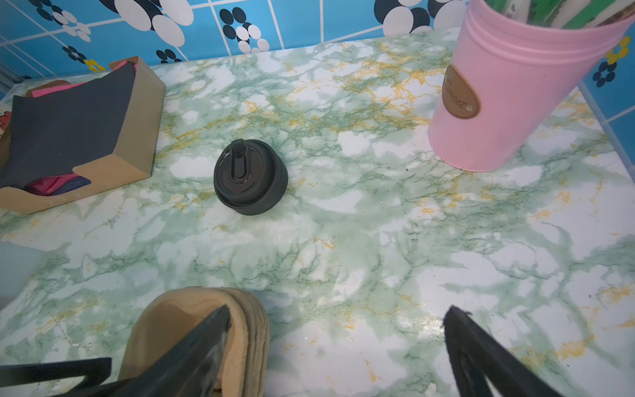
| the black plastic lid fingertip range | 214 mm. |
| the brown cup carrier at (179, 309) from gripper fingertips | 163 mm. |
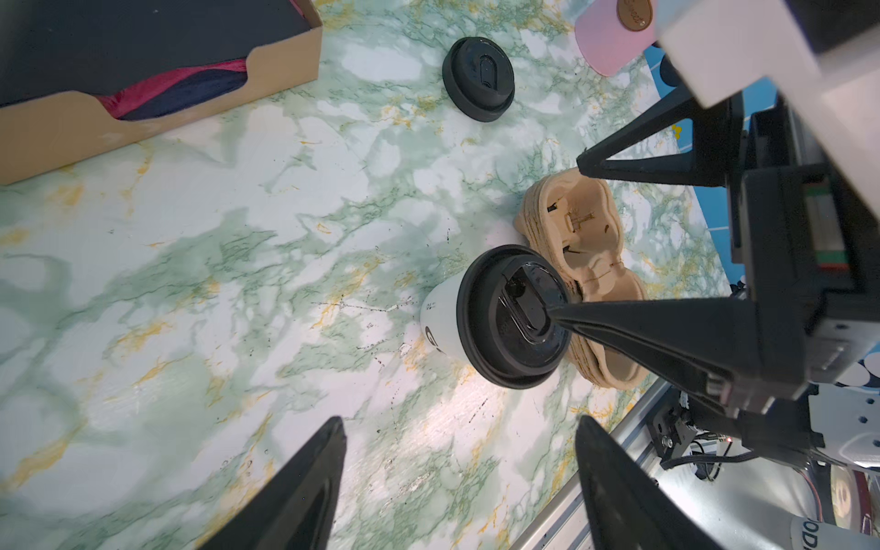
| the black lid at (478, 69) fingertip range | 351 mm. |
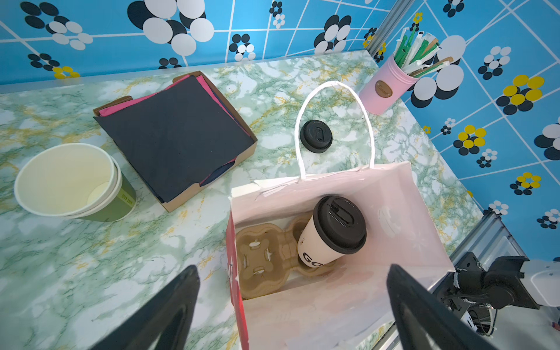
| the white paper cup at (333, 235) fingertip range | 203 mm. |
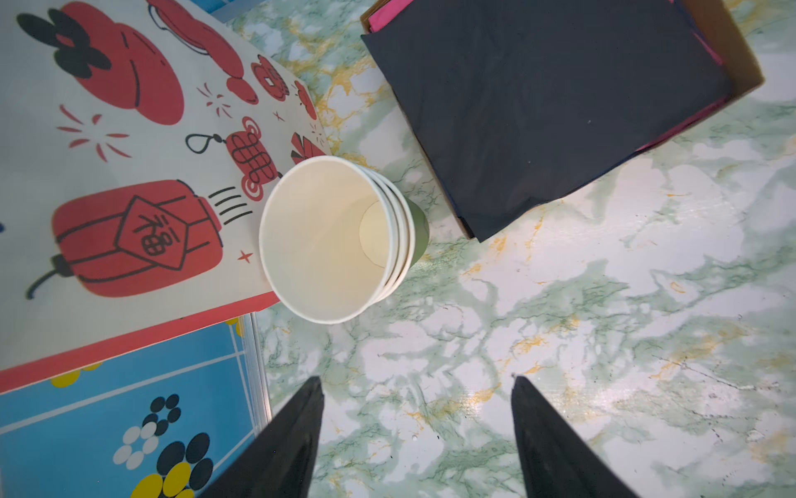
| the white paper cup at (297, 239) fingertip range | 133 mm. |
